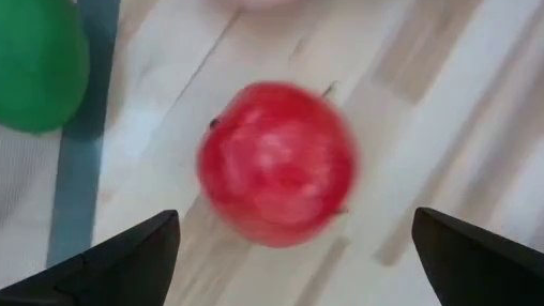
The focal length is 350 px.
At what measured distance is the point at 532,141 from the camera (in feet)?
0.80

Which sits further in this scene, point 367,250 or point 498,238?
point 367,250

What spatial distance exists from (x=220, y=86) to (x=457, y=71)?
0.16m

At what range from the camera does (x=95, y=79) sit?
0.688 ft

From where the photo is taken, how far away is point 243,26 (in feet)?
0.73

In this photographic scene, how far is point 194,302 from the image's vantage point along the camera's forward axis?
0.21 m

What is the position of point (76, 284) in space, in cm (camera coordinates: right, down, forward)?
(-3.5, 2.4, 6.0)

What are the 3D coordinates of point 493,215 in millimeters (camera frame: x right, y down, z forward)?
(151, 43, 237)

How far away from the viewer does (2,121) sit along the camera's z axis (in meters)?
0.16

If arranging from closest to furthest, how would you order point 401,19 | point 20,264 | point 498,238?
1. point 498,238
2. point 20,264
3. point 401,19

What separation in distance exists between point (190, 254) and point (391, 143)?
0.15 m

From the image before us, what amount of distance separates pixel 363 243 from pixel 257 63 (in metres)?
0.14

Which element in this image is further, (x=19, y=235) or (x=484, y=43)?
(x=484, y=43)

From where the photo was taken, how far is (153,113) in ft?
0.70

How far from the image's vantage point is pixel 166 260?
94mm

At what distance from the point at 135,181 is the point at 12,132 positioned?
78 mm

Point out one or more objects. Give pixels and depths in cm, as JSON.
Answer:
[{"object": "apple", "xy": [275, 164], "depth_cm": 14.2}]

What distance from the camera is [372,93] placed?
0.23 m
